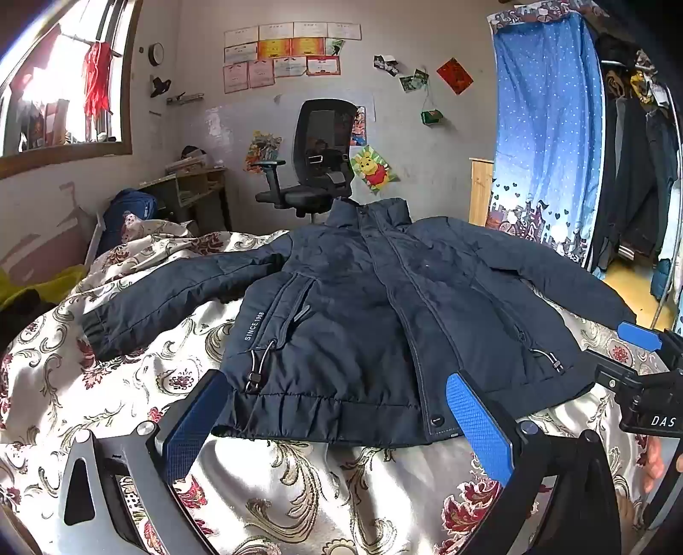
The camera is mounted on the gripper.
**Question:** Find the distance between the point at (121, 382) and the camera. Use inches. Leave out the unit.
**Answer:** 10.5

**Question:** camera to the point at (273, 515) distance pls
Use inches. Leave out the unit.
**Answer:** 5.7

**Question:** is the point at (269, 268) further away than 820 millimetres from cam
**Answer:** Nope

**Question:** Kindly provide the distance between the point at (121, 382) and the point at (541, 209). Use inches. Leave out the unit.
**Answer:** 57.5

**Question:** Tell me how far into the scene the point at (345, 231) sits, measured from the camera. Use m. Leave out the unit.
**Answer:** 0.676

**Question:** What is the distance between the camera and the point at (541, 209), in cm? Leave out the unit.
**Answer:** 87.2

